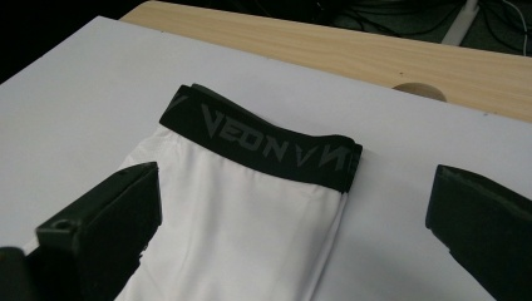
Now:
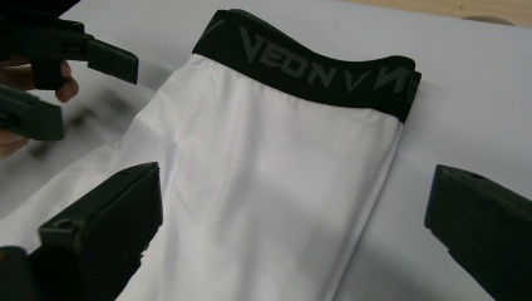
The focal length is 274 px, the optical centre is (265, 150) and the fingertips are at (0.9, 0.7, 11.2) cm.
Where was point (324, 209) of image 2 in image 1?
[276, 280]
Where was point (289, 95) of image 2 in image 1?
[246, 168]
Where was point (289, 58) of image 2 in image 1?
[246, 132]
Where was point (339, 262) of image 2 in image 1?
out of view
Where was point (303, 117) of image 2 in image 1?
[258, 189]
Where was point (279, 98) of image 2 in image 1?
[237, 170]
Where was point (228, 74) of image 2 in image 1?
[192, 147]
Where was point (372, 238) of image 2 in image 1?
out of view
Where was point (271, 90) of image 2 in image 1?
[230, 163]
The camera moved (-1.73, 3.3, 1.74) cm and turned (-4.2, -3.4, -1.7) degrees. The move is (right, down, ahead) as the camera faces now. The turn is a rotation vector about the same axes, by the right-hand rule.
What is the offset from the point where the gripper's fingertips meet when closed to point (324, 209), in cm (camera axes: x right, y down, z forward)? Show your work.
Match in image 1: (276, 280)
Lens distortion: small
With the camera's turn undone = (276, 280) rotated by (4.2, 3.4, 1.7) degrees = (288, 257)
Parallax in y = 257 - 209 = 48 px
Pixels from centre = 257 - 150 = 107 px
Depth = (focal length * move down - pixels from centre * move ahead) / parallax = (274 * 3.3 - 107 * 1.74) / 48 = (904.2 - 186.18) / 48 = 718.02 / 48 = 15.0 cm
Right of the camera = (x - centre x) * depth / focal length = (324 - 265) * 15.0 / 274 = 3.2 cm
Down from the camera = (y - centre y) * depth / focal length = (209 - 150) * 15.0 / 274 = 3.2 cm
From the fingertips = (right, down, depth) - fingertips = (3.2, 3.2, 15.0) - (0.9, 0.7, 11.2) = (2.3, 2.5, 3.8) cm
Between the fingers? no
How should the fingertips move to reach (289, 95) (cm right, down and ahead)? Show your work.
Match in image 1: (246, 168)
Lens distortion: small
With the camera's turn undone = (246, 168) rotated by (4.2, 3.4, 1.7) degrees = (262, 148)
Parallax in y = 148 - 95 = 53 px
Pixels from centre = 148 - 150 = -2 px
Depth = (focal length * move down - pixels from centre * move ahead) / parallax = (274 * 3.3 - (-2) * 1.74) / 53 = (904.2 - (-3.48)) / 53 = 907.68 / 53 = 17.1 cm
Right of the camera = (x - centre x) * depth / focal length = (289 - 265) * 17.1 / 274 = 1.5 cm
Down from the camera = (y - centre y) * depth / focal length = (95 - 150) * 17.1 / 274 = -3.4 cm
From the fingertips = (right, down, depth) - fingertips = (1.5, -3.4, 17.1) - (0.9, 0.7, 11.2) = (0.6, -4.1, 5.9) cm
Between the fingers? no
